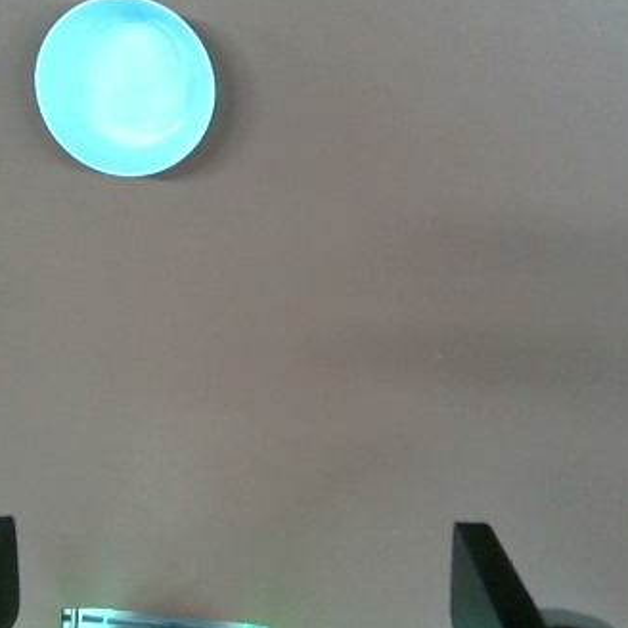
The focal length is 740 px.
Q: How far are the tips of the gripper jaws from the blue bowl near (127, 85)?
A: It measures 43.4 centimetres.
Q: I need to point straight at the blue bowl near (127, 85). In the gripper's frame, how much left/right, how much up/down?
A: Move 10.4 centimetres left and 14.9 centimetres up.
